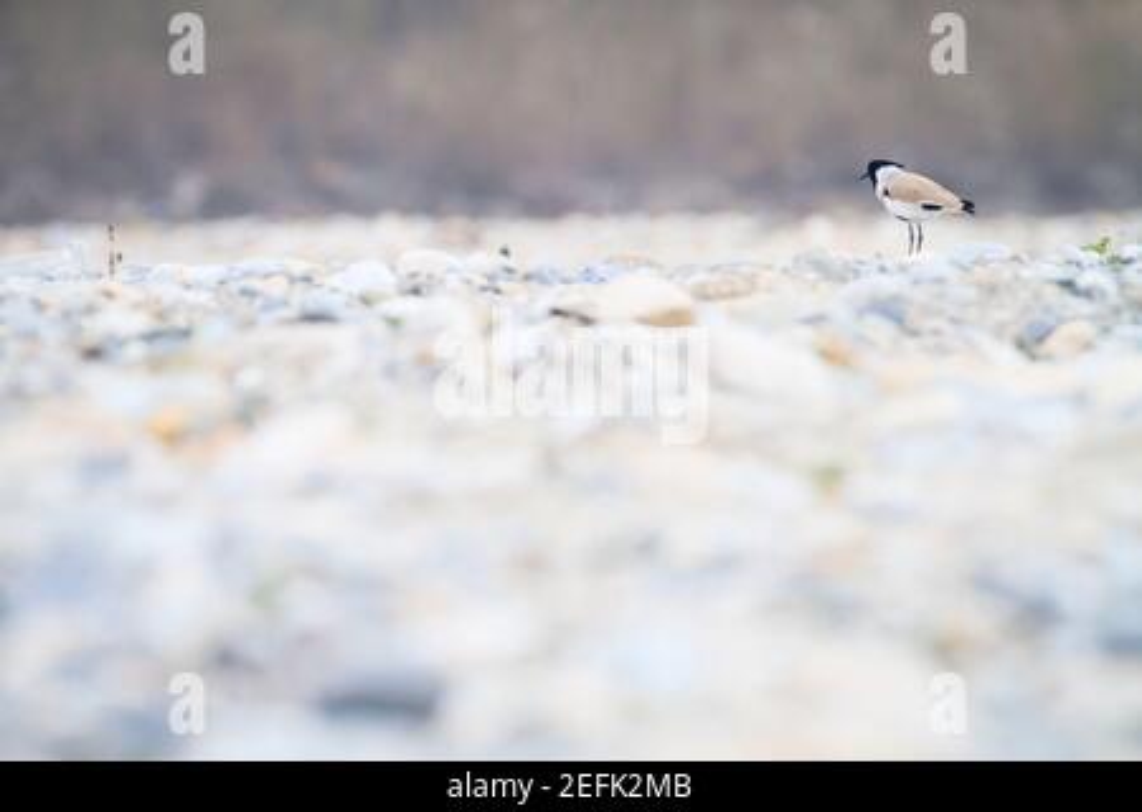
Seen from the camera, of the bird and the pebble near (364, 280) the further one is the bird.
The real-world width of the bird is close to 0.12 meters.
Size-wise, of the pebble near (364, 280) and the bird, the bigger one is the bird.
